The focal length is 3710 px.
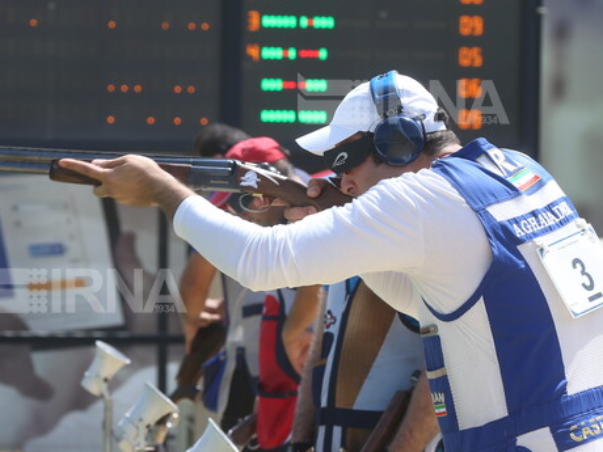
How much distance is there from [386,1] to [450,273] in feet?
54.3

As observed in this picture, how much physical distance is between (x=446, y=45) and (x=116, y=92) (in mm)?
2160

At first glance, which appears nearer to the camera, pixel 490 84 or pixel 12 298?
pixel 490 84

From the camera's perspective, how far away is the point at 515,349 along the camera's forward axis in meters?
7.42

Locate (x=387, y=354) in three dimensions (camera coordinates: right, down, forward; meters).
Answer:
(0.24, 0.36, 10.53)

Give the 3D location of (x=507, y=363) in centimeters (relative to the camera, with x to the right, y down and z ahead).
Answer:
(41, 27, 742)

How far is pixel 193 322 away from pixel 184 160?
5508 mm

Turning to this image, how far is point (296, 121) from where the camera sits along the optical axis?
2374 centimetres

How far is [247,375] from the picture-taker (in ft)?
45.4

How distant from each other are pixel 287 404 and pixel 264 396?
88 mm

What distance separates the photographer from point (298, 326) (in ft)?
42.2

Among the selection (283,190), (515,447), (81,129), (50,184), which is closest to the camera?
(515,447)

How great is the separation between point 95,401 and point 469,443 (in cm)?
2342

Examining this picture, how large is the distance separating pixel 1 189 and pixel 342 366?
20.4m

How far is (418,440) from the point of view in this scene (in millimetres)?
10034

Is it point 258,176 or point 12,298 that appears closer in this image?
point 258,176

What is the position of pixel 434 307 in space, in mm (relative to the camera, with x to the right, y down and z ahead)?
(272, 166, 7609)

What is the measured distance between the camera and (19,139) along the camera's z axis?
23524 millimetres

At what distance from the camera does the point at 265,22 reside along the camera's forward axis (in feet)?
78.1

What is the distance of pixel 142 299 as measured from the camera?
3141 centimetres

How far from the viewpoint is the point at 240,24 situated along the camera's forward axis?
77.9ft

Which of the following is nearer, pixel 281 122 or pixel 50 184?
pixel 281 122

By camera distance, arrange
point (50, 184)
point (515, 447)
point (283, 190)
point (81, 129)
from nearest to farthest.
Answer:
point (515, 447) < point (283, 190) < point (81, 129) < point (50, 184)
